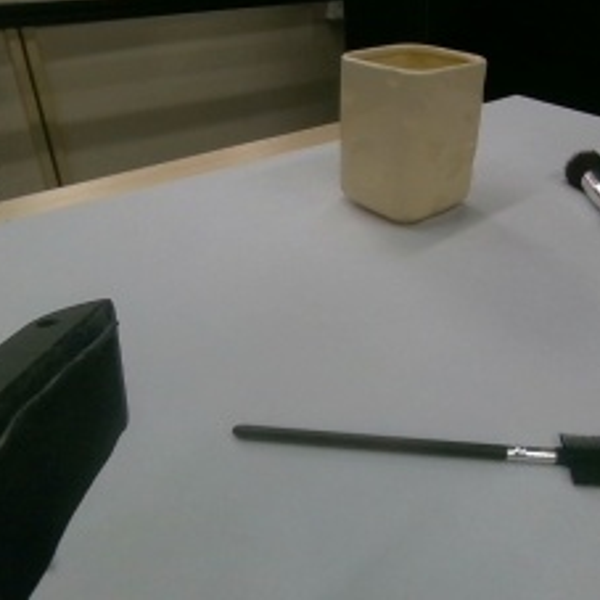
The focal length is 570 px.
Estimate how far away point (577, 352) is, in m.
0.291
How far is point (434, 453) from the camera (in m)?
0.235
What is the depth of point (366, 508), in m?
0.213
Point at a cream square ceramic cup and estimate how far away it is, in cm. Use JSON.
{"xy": [413, 85], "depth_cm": 35.1}
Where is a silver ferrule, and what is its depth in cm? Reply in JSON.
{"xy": [598, 188], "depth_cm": 43.3}
